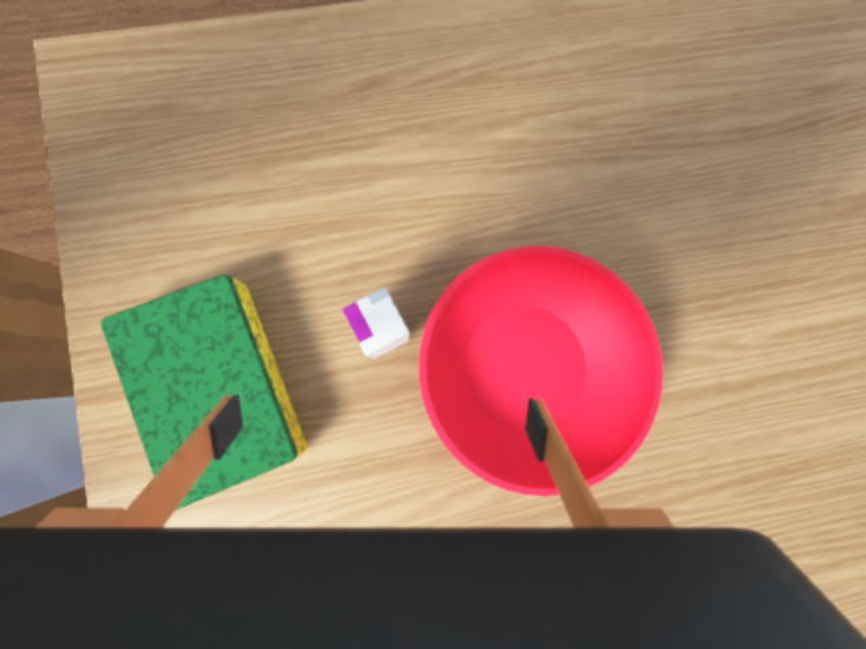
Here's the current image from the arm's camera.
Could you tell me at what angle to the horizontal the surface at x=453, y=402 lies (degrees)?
41
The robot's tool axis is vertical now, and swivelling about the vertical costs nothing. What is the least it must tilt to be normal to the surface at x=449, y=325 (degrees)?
48
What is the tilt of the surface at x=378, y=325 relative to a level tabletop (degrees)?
0
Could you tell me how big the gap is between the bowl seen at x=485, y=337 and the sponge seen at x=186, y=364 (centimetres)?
6.5
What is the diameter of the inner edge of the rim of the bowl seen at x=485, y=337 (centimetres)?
11.3
